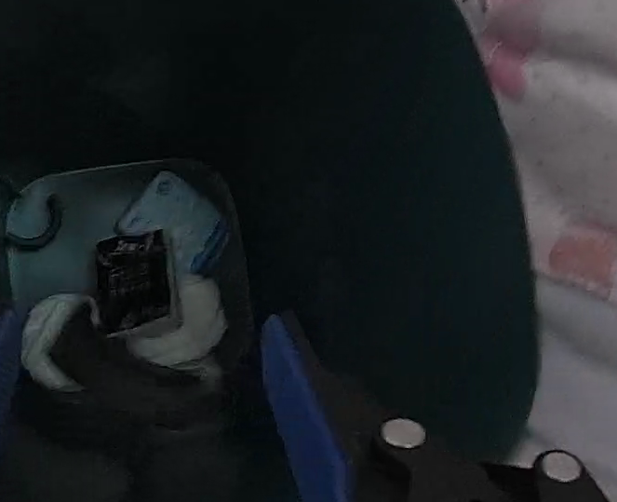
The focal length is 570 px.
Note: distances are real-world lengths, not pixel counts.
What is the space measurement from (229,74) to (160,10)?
88mm

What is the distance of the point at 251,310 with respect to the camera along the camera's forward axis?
442 millimetres

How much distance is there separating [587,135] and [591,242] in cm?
3.6

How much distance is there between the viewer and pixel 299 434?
96mm

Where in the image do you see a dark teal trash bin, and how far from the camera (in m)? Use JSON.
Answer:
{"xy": [382, 115], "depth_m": 0.273}

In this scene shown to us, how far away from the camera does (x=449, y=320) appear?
0.258 meters

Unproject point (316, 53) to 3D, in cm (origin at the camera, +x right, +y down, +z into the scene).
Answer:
(0.7, -9.5, 27.1)

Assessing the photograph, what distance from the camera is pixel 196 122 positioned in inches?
14.74

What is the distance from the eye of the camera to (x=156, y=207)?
0.406 metres

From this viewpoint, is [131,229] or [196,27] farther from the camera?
[131,229]

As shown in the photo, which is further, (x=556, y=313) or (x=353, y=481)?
(x=556, y=313)

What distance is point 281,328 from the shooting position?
113mm

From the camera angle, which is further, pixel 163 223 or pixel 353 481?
pixel 163 223

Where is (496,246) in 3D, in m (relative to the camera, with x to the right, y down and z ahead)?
(0.078, 0.000, 0.227)

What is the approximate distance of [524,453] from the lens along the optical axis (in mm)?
202

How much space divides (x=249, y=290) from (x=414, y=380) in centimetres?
19.5

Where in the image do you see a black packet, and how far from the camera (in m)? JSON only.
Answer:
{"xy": [133, 280], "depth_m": 0.376}

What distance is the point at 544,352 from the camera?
21.0cm

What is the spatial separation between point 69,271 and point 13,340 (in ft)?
1.022

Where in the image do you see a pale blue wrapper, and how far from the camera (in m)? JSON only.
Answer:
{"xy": [172, 209], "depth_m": 0.410}
